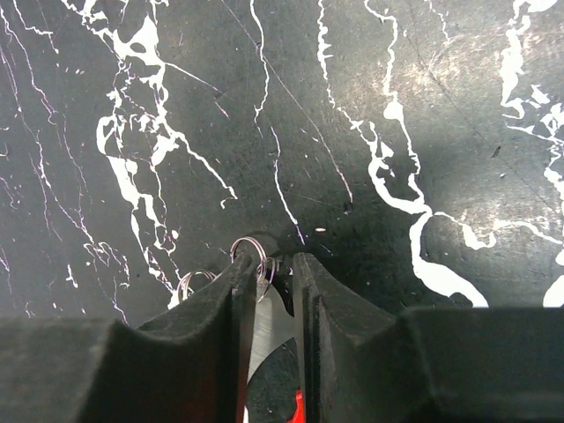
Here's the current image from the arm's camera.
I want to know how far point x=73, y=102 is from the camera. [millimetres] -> From the lens, point x=73, y=102 is about 191 mm away.
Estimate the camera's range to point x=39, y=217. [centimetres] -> The distance from the camera to point x=39, y=217 is 22.0 cm.
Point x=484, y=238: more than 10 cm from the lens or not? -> yes
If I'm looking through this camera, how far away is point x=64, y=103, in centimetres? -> The distance from the camera to point x=64, y=103 is 19.3 cm.
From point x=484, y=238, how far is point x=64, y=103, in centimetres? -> Point x=484, y=238 and point x=64, y=103 sit about 22.1 cm from each other.
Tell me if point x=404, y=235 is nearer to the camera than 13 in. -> yes
